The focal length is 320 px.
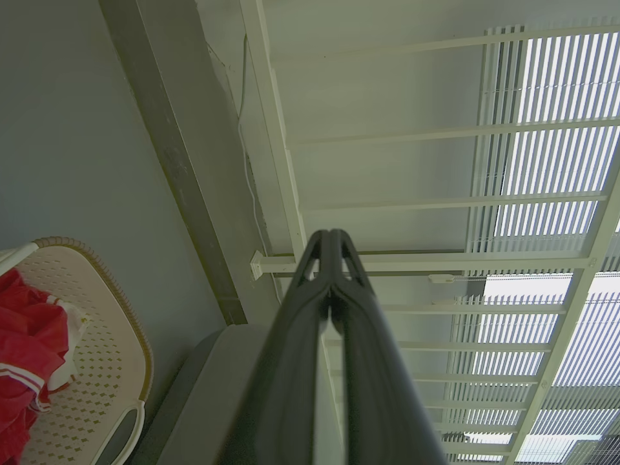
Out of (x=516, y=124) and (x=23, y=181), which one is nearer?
(x=23, y=181)

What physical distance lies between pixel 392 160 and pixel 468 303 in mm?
561

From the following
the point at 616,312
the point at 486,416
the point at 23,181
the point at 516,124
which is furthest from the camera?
the point at 486,416

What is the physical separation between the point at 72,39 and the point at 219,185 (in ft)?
1.355

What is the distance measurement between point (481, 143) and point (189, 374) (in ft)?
2.919

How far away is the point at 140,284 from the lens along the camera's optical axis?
2.109 feet

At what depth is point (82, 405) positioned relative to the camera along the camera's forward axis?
1.437ft

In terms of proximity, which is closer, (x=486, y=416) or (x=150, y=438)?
(x=150, y=438)

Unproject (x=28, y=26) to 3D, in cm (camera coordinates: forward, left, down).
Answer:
(42.4, 40.6, -29.6)

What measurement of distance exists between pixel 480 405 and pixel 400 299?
56.5 centimetres

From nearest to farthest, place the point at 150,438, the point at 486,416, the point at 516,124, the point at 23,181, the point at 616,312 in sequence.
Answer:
the point at 23,181
the point at 150,438
the point at 516,124
the point at 616,312
the point at 486,416

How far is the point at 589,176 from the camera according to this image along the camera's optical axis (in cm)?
75.7

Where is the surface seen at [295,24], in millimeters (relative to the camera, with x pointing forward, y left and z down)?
(804, 38, -550)

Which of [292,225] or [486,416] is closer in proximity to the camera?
[292,225]

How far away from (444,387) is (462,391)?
70 mm

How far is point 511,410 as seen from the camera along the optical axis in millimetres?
1260

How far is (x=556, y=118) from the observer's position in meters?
0.720

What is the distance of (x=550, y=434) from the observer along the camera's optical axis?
142.5 cm

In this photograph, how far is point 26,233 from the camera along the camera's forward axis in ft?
1.415

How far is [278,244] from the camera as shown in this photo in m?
1.199

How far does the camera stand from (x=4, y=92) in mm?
399

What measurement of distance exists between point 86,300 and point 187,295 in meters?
0.376

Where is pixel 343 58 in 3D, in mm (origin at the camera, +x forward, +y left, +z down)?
(836, -91, -477)
